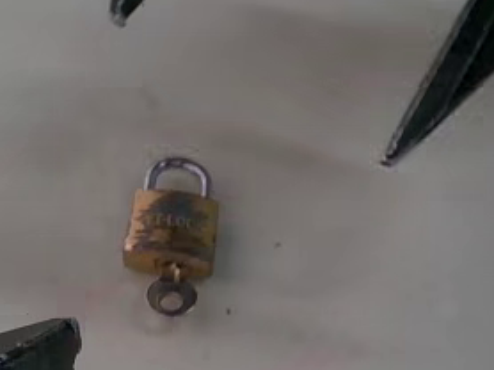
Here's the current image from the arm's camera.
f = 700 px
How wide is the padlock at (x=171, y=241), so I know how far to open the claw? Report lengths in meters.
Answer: about 0.022 meters
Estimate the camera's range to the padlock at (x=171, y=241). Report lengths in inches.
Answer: about 7.1 inches
